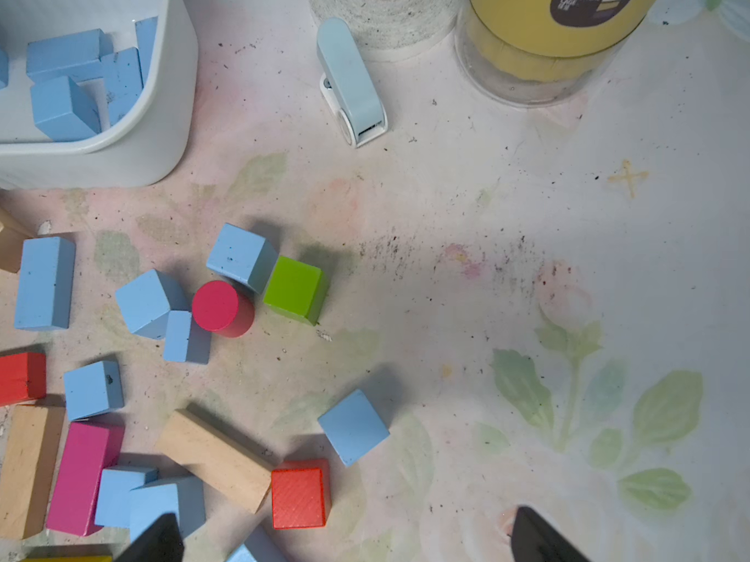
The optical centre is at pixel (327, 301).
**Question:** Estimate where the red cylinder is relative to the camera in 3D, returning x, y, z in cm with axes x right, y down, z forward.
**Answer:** (-7.0, -0.1, 22.8)

